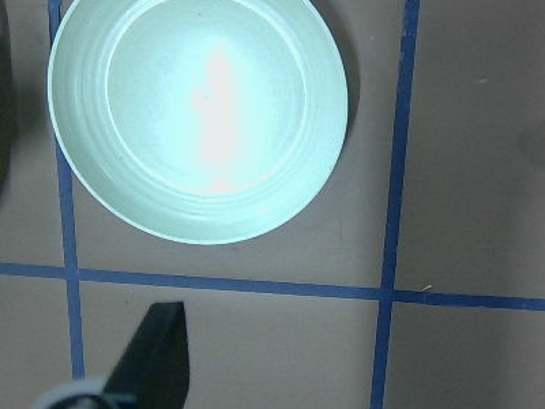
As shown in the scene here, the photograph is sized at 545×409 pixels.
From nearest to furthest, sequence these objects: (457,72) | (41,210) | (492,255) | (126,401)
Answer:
(126,401) → (457,72) → (492,255) → (41,210)

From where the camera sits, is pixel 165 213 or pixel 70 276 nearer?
pixel 165 213

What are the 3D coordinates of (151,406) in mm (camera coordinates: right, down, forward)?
(-22, 37, 124)

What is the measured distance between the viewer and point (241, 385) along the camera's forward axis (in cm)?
51.8

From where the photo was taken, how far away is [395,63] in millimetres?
414

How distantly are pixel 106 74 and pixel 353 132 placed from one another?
0.560ft

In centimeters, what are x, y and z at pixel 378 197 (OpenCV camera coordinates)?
(7.5, -0.5, 44.8)

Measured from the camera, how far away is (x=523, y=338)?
47.2cm

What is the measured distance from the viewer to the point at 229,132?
43.9 cm

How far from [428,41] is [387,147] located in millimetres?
77

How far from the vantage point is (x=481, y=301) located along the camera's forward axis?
467 millimetres

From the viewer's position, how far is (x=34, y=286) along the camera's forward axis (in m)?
0.51

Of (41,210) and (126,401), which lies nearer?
(126,401)

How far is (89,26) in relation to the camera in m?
0.41

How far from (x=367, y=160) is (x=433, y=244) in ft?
0.26

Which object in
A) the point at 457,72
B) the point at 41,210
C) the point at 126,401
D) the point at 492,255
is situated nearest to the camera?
the point at 126,401

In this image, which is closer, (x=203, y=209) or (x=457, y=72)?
(x=457, y=72)

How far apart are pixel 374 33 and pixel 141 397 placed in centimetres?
33.9

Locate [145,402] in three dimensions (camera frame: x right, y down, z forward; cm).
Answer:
(-2.2, 3.5, 11.9)

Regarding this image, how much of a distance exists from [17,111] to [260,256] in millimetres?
200

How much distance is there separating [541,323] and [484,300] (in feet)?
0.15

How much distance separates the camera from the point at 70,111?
1.425ft

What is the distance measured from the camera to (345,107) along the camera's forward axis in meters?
0.41
